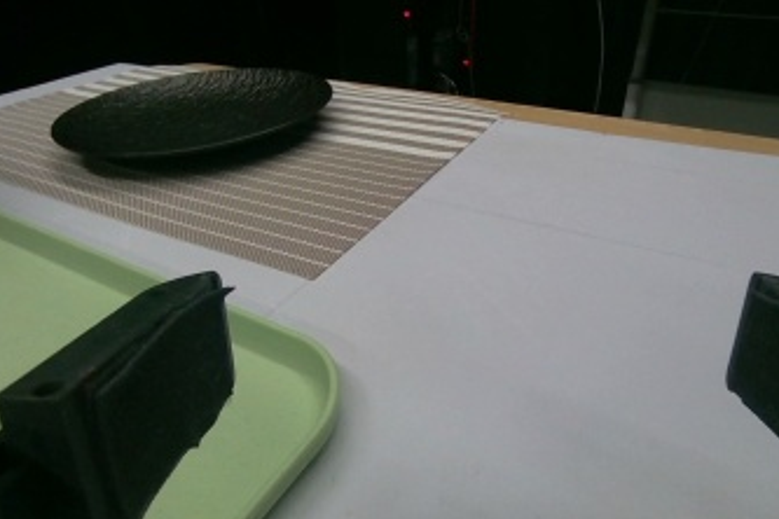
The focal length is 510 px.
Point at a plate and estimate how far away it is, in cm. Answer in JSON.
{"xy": [204, 111], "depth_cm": 42.9}
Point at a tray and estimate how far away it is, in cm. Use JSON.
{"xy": [33, 286], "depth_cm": 23.9}
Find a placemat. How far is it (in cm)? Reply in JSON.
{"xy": [281, 209], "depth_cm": 30.2}
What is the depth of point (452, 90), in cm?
195.1
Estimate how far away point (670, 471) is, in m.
0.158
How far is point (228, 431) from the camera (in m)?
0.171
